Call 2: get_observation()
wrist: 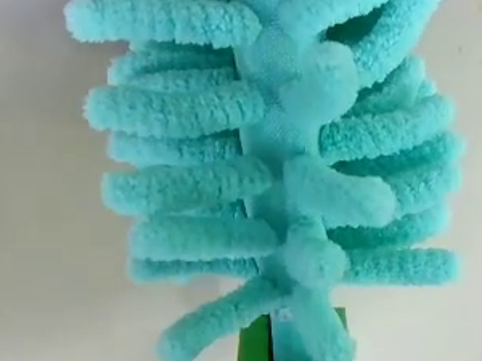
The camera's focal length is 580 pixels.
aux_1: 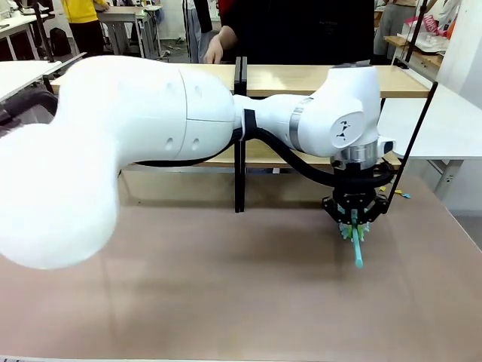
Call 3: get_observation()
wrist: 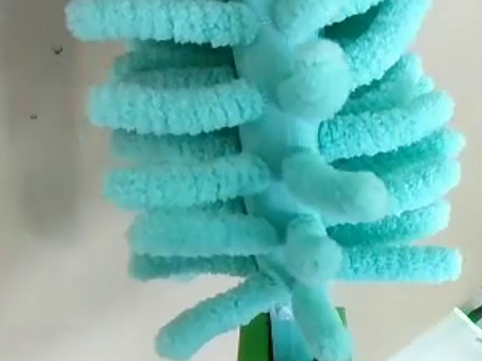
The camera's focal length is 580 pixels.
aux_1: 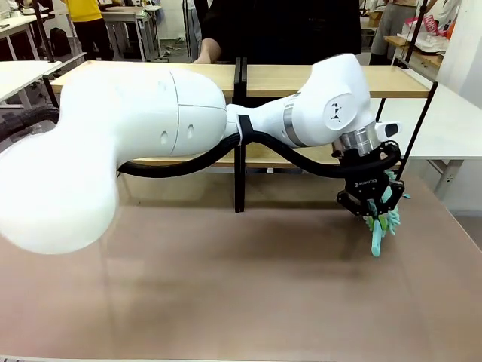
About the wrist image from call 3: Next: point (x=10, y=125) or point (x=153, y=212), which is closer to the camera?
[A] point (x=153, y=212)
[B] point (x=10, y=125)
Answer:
A
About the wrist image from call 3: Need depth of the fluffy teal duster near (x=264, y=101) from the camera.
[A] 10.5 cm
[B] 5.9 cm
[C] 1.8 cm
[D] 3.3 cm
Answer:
A
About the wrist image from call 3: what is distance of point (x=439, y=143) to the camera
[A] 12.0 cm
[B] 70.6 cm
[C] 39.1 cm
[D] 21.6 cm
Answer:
A
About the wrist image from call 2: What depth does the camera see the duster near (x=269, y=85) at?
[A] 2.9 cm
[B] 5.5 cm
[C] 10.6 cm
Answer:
C
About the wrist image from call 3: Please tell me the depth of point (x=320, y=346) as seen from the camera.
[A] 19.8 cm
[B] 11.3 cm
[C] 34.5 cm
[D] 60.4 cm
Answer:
B
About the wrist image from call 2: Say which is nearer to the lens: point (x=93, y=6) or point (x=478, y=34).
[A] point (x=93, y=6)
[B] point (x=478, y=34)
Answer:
A
